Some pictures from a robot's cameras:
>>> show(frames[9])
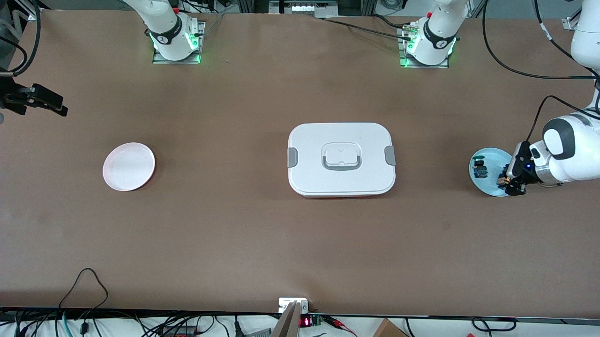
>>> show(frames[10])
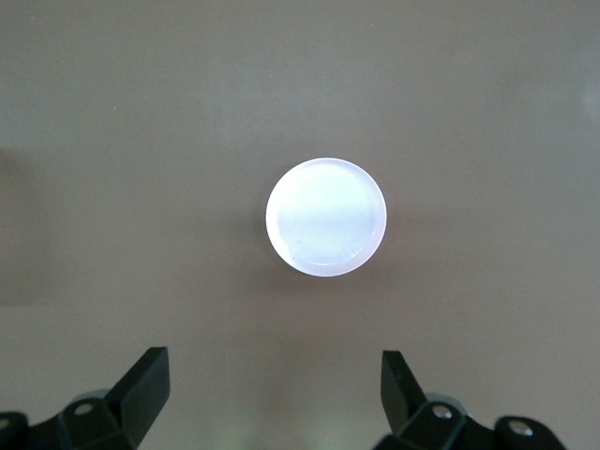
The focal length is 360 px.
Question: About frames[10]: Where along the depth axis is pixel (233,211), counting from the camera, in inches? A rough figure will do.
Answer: 23

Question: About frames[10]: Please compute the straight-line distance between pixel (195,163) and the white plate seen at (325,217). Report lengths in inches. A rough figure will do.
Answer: 9

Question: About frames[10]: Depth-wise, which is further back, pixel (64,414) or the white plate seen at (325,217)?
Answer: white plate seen at (325,217)

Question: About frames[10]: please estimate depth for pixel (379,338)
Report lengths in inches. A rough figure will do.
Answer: 24

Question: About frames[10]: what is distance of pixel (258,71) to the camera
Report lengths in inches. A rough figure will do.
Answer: 21

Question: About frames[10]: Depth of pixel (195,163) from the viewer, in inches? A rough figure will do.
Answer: 22

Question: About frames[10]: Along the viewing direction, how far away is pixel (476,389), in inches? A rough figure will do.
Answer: 25

